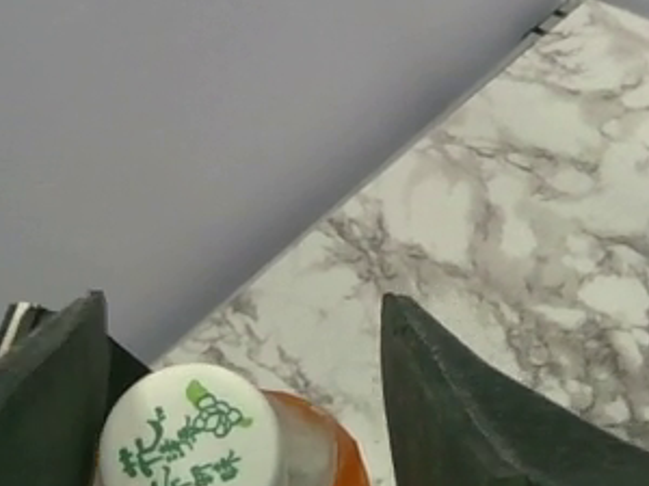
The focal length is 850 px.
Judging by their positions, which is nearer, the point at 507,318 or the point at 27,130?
the point at 27,130

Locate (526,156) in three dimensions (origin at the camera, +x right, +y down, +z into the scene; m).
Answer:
(0.186, -0.081, 0.793)

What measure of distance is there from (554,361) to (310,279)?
243 millimetres

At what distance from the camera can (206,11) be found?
0.694 m

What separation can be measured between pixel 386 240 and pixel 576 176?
179 millimetres

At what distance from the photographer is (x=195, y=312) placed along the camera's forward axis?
854 millimetres

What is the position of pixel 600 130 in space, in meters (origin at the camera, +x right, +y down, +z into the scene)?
(0.248, -0.102, 0.777)

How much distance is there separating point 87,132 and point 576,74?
1.527ft

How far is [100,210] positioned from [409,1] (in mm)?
355

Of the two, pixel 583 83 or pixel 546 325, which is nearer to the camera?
pixel 546 325

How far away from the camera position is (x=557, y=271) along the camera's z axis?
711 millimetres

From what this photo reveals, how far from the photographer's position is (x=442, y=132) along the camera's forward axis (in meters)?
0.850

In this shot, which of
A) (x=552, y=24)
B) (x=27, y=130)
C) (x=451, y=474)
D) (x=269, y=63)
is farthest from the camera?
(x=552, y=24)

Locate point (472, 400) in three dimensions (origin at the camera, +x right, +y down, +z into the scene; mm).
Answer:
(16, 18, 96)

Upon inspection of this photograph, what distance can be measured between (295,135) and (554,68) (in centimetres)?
26.6

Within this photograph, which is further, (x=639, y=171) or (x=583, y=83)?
(x=583, y=83)

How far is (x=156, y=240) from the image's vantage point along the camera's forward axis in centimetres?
78.3

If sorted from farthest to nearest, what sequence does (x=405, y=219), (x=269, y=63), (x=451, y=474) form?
(x=405, y=219), (x=269, y=63), (x=451, y=474)

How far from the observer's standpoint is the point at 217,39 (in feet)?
2.338

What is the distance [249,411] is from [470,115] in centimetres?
74.5

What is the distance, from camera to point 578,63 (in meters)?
0.835

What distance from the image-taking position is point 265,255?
87.2cm

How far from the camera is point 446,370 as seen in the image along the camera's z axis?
0.107m
